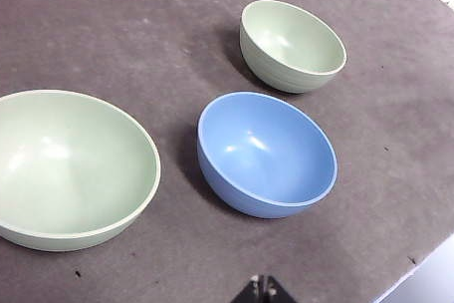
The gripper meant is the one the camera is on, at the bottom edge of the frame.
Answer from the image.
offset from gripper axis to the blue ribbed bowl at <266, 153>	0.3 cm right, then 4.9 cm down.
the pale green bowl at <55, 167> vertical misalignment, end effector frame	3.5 cm down.
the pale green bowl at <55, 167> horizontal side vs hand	Left.
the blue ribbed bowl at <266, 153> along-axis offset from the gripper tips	35.1 cm.
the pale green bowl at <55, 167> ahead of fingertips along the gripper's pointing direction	24.9 cm.
